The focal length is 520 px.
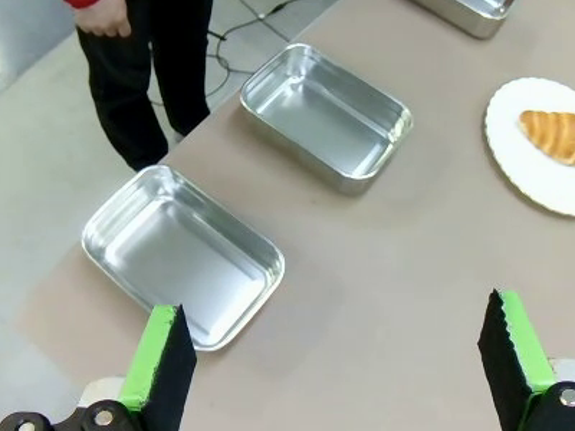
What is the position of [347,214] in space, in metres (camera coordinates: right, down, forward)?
(0.068, 0.000, 0.590)

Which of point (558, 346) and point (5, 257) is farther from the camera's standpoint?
point (5, 257)

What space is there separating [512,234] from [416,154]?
15.7cm

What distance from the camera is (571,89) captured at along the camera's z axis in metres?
0.690

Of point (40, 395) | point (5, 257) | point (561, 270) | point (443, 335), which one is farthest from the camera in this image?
point (5, 257)

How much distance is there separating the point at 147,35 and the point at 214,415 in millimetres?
806

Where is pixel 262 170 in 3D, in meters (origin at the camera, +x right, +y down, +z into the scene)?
(-0.029, -0.052, 0.606)

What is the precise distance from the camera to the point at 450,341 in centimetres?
53.6

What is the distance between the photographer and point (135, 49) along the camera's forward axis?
1.017m

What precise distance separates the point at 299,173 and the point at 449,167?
0.190 meters

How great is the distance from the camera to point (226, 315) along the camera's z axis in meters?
0.525

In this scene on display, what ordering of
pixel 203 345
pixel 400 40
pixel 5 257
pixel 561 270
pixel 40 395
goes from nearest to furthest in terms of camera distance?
1. pixel 203 345
2. pixel 561 270
3. pixel 400 40
4. pixel 40 395
5. pixel 5 257

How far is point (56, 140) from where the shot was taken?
5.337 feet

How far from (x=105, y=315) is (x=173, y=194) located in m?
0.148

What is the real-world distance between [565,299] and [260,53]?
4.980 feet

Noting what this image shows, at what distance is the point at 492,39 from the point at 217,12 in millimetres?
1423

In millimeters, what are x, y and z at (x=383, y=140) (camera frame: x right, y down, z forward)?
(118, -93, 633)

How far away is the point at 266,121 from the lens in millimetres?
566

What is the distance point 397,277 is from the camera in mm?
563

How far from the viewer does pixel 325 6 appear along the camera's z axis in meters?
1.970

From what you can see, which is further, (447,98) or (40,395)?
(40,395)

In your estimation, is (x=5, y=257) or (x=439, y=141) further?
(x=5, y=257)

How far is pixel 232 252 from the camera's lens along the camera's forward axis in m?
0.547
